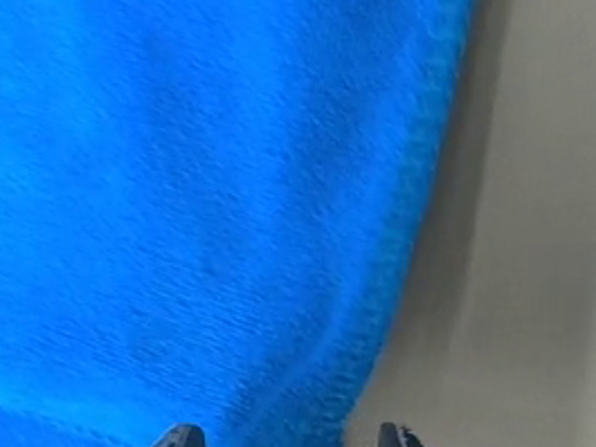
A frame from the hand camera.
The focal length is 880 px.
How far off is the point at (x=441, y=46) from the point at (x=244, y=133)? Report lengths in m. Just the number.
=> 0.039
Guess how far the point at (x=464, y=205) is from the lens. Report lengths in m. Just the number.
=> 0.155
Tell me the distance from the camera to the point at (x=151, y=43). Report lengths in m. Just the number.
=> 0.168
